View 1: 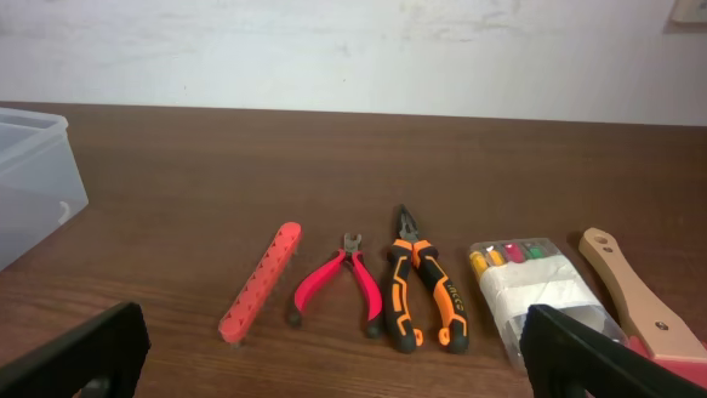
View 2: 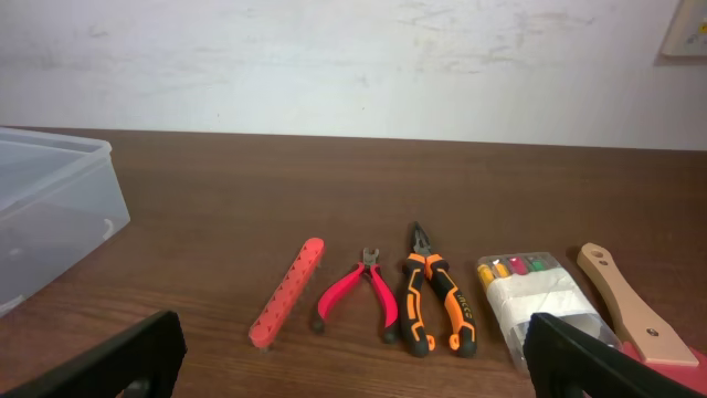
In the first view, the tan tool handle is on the right.
